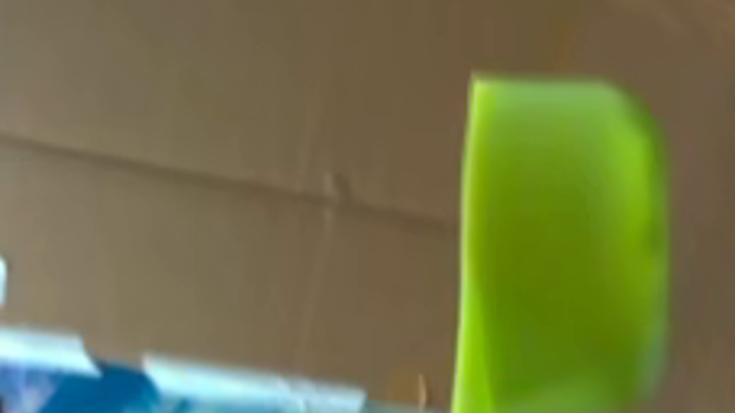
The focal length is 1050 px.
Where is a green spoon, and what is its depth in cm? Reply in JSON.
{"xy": [562, 217], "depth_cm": 11.0}
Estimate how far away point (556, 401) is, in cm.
10.8
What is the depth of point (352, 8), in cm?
96.7
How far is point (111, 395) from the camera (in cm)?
108.7
